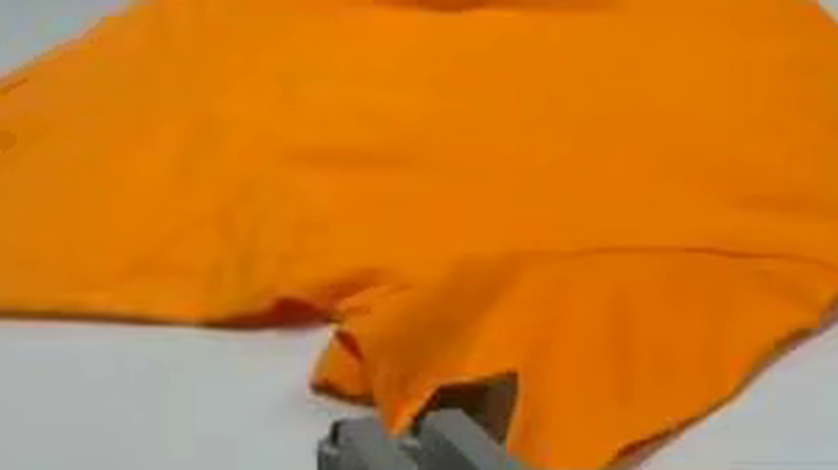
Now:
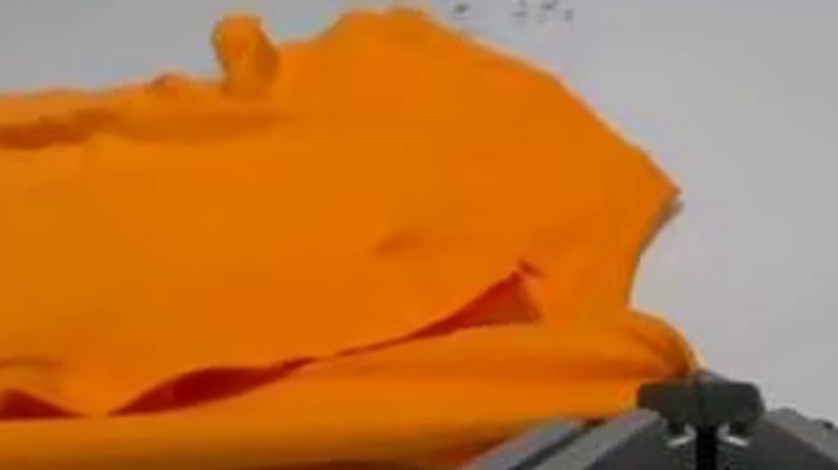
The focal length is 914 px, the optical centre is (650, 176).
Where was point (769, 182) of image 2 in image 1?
out of view
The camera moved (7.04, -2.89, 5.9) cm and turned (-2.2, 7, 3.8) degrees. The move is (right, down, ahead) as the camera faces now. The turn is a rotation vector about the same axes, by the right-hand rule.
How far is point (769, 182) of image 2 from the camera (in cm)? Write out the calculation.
Match in image 1: out of view, so can't triangulate
Estimated depth ≈ 38.6 cm
